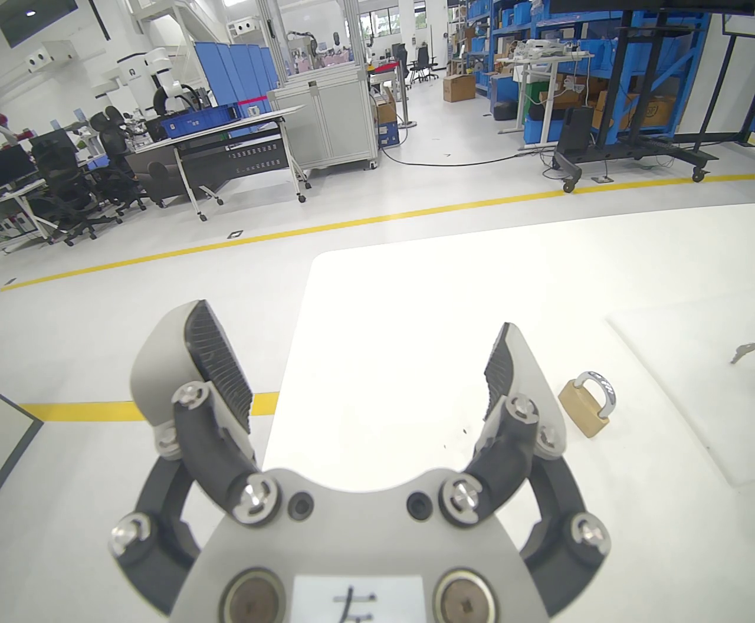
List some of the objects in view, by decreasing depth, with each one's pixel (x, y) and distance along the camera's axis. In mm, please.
1. black office chair: [421, 69]; 5963 mm
2. cardboard box: [462, 87]; 4837 mm
3. blue plastic bin: [508, 14]; 3674 mm
4. blue plastic bin: [388, 134]; 3369 mm
5. black office chair: [116, 183]; 3322 mm
6. cardboard box: [385, 112]; 3231 mm
7. blue plastic bin: [521, 10]; 3077 mm
8. blue plastic bin: [532, 130]; 2538 mm
9. blue plastic bin: [187, 123]; 2203 mm
10. cardboard box: [659, 110]; 1955 mm
11. black wheeled stand: [636, 146]; 1875 mm
12. white folding table: [383, 386]; 320 mm
13. brass padlock: [586, 412]; 239 mm

